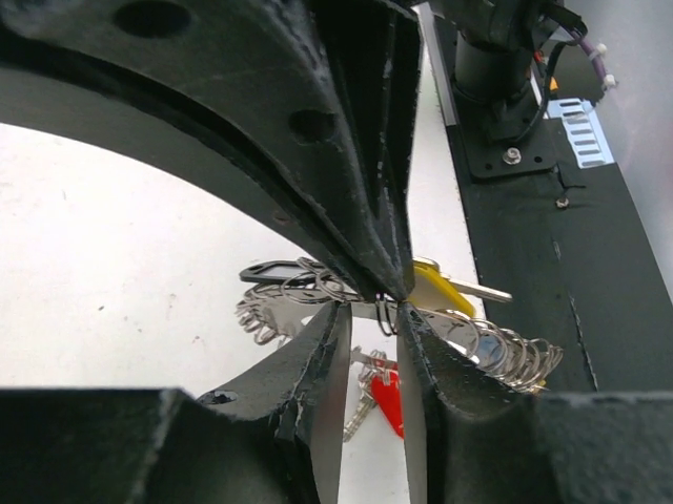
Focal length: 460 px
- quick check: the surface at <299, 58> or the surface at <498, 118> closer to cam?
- The surface at <299, 58>.
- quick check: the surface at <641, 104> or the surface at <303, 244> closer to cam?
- The surface at <303, 244>.
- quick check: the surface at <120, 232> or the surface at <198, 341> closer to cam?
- The surface at <198, 341>.
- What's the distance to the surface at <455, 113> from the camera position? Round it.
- ~0.39m.
